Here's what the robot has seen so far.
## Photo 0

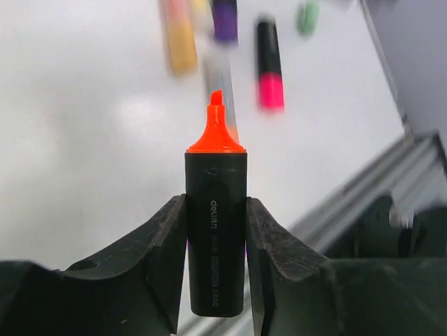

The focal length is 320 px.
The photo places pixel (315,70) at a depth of 0.406 m.
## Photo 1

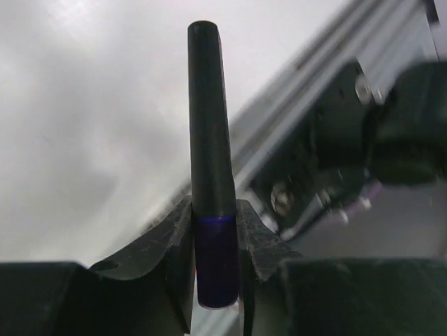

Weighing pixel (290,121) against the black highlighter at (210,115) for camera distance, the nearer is the black highlighter at (210,115).
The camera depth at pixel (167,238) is 0.095 m.
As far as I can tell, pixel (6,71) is 0.176 m from the camera.
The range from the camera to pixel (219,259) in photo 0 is 0.133 m.
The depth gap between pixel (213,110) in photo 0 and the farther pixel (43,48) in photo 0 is 0.091 m.
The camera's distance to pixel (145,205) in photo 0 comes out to 0.257 m.
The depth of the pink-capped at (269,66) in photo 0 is 0.339 m.
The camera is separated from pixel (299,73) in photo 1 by 0.316 m.
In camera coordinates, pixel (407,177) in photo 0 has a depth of 0.504 m.
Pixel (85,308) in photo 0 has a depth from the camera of 0.047 m.
